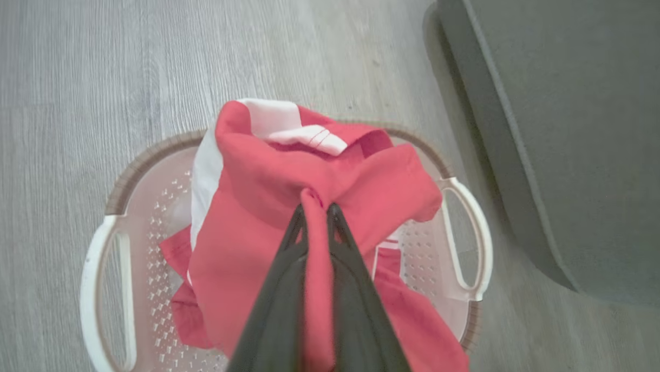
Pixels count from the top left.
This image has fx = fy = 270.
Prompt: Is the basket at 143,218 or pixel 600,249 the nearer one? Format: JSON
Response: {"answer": "basket at 143,218"}

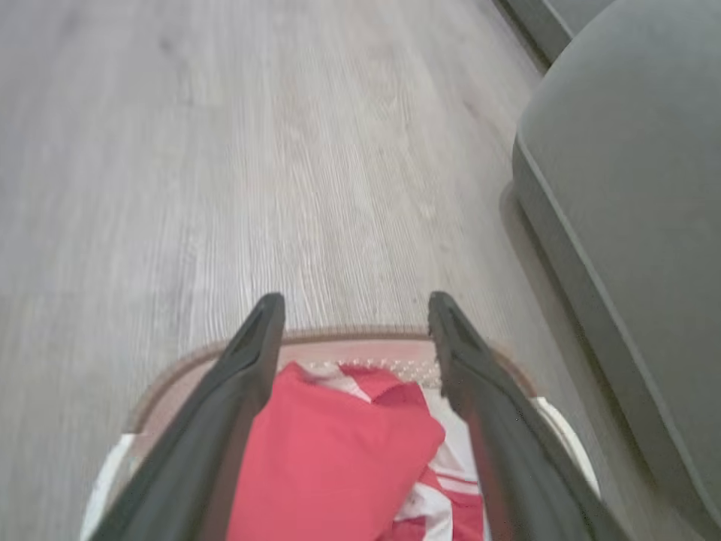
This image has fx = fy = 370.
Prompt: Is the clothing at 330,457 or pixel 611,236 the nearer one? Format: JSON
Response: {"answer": "clothing at 330,457"}

